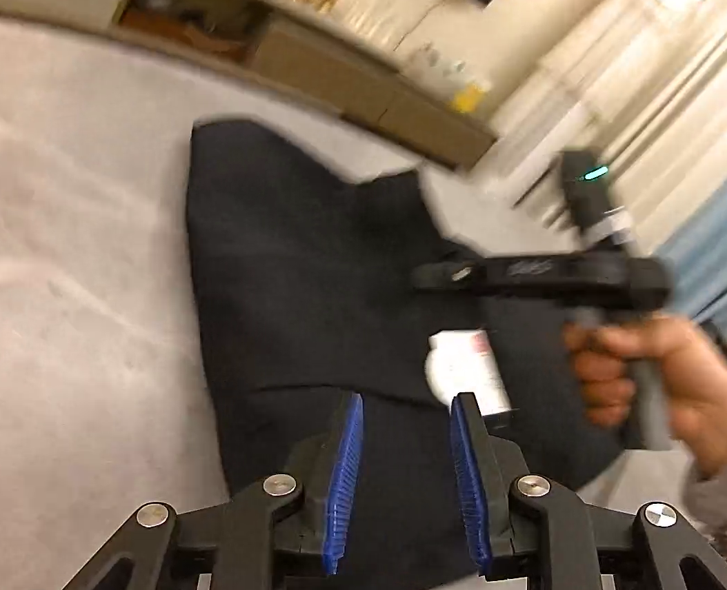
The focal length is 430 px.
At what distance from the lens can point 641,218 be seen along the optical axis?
202.3 centimetres

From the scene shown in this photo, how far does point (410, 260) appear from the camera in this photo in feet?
1.060

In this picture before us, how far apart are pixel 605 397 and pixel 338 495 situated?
8.75 inches

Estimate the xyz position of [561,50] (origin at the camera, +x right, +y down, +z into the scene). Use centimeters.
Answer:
(102.8, -131.4, 183.4)

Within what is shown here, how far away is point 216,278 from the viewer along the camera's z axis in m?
0.228

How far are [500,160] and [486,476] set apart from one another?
233.5cm

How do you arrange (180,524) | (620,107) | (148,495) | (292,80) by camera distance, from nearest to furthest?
(180,524), (148,495), (292,80), (620,107)

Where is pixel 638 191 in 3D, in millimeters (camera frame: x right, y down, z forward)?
(1538, -594, 2007)

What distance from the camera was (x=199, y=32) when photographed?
1.263 metres

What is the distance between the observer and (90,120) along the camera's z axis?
0.916 ft

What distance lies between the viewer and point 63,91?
0.275 meters

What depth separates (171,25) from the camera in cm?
119.8

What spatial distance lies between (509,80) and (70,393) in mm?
2555

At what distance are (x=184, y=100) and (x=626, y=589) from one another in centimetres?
47.5

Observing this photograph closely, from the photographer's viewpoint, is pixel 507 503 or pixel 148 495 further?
pixel 148 495

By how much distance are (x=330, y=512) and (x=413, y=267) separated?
0.255 m

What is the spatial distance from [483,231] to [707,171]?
212.0 cm

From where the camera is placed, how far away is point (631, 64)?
1703 millimetres

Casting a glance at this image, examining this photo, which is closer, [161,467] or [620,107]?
[161,467]

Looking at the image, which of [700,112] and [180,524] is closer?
[180,524]

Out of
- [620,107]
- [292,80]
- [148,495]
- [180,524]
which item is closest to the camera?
[180,524]

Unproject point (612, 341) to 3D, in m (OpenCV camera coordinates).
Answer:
(0.151, 0.029, 0.229)

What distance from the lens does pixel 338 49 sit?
1.416 metres
